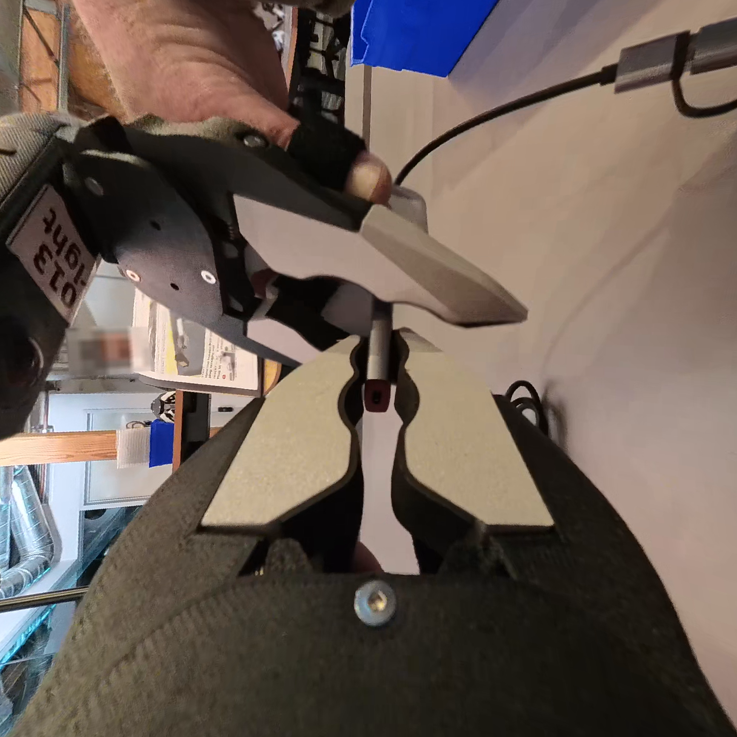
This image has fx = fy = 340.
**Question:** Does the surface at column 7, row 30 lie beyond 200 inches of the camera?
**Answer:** no

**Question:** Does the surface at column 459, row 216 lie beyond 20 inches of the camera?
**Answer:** no

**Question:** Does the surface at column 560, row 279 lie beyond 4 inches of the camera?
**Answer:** yes

